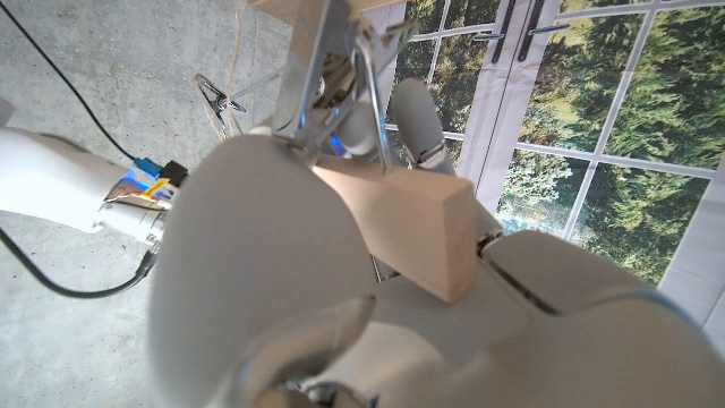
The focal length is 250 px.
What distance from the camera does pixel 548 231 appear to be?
0.45 metres

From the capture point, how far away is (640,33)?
37.1 cm

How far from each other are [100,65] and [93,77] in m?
0.03

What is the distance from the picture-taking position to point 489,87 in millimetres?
505

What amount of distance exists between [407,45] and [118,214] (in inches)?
26.00

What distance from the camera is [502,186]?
50.0cm

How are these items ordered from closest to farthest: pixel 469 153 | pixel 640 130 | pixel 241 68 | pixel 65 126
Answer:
pixel 640 130 → pixel 469 153 → pixel 65 126 → pixel 241 68

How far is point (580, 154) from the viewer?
41.8 cm

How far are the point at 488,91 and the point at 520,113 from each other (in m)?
0.08

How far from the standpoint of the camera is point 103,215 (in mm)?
262

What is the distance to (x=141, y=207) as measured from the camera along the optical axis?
27.0 centimetres

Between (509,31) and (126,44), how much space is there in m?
0.91

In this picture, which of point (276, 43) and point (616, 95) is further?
point (276, 43)

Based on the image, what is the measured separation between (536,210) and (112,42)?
1.04m

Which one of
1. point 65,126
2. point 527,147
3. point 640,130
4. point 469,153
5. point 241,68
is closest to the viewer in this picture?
point 640,130

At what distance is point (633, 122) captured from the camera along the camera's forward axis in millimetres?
378

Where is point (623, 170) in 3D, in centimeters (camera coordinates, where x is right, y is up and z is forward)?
(40.8, 5.6, 38.6)

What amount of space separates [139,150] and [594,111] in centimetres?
105.4

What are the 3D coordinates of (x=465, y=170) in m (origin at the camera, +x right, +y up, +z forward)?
(0.235, 0.079, 0.548)

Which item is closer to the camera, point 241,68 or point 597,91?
point 597,91

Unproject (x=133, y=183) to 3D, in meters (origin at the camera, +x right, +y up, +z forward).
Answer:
(-0.244, 0.027, 0.275)

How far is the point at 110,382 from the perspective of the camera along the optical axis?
2.682 ft

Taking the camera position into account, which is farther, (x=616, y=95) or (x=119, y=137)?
(x=119, y=137)
